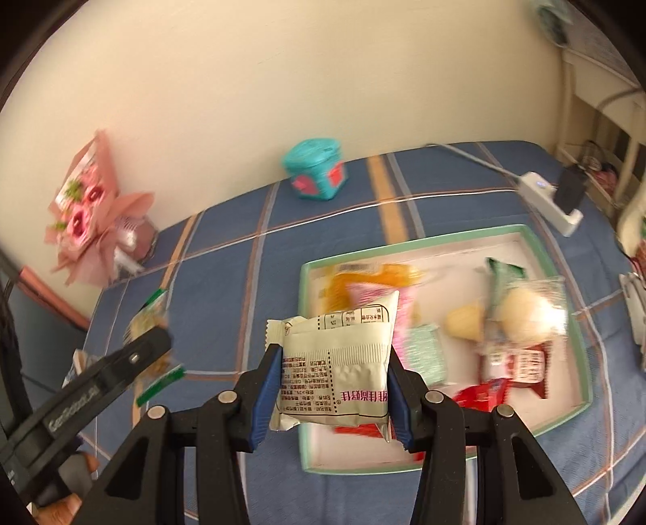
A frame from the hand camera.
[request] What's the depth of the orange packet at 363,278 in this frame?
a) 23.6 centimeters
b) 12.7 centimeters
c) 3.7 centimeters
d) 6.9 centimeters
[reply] a
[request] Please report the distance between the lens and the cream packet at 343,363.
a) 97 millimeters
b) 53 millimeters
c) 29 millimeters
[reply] a
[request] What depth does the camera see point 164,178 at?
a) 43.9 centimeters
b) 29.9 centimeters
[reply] a
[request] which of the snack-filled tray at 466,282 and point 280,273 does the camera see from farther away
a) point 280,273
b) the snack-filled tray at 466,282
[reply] a
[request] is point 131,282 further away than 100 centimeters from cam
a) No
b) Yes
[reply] a
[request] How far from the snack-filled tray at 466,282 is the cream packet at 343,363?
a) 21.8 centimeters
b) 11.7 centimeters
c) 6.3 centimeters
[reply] a
